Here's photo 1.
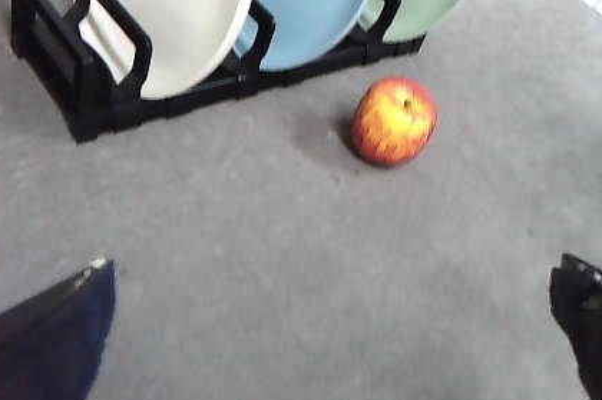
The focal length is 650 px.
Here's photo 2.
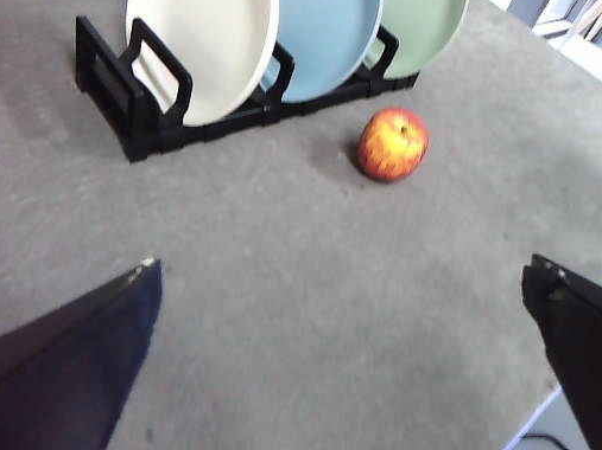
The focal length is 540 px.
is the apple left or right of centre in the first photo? right
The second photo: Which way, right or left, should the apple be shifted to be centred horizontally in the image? left
